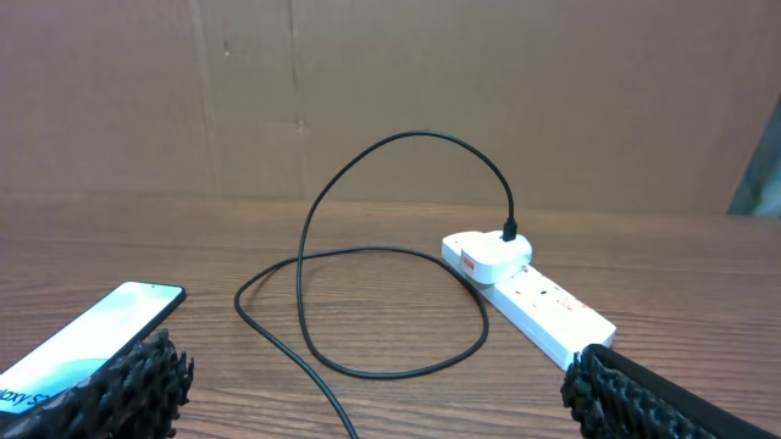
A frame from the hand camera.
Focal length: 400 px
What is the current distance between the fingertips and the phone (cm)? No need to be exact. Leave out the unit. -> 36
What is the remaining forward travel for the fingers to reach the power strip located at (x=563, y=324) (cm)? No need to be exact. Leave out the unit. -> 20
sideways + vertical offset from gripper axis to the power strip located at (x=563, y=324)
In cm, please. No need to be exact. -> right by 15, down by 15
